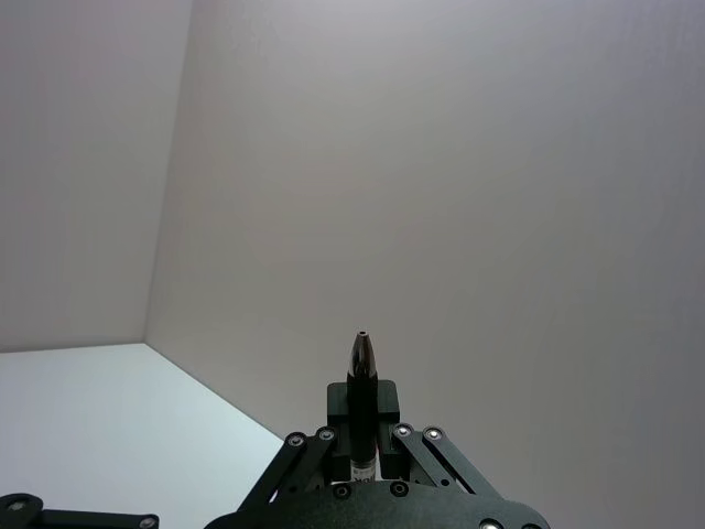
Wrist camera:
How far away does pixel x=386, y=338 sit from the point where this was shot, in mm? It's about 502 millimetres away.
Can you see whether pixel x=239, y=413 or pixel x=442, y=274 is farther from the camera? It's pixel x=239, y=413.
Which is nearer to us in this shot, pixel x=377, y=444 or pixel x=77, y=248? Pixel x=377, y=444 is nearer the lens.
From the camera, how far is pixel x=206, y=23, in mm? Depth: 799 millimetres.
Compute the depth of pixel x=513, y=433 in camera coordinates. Report lengths in mm. About 400 millimetres from the camera.
Taking depth into account, what's the distance between pixel x=206, y=23 and pixel x=77, y=248, in mm? That's roughly 471 millimetres.
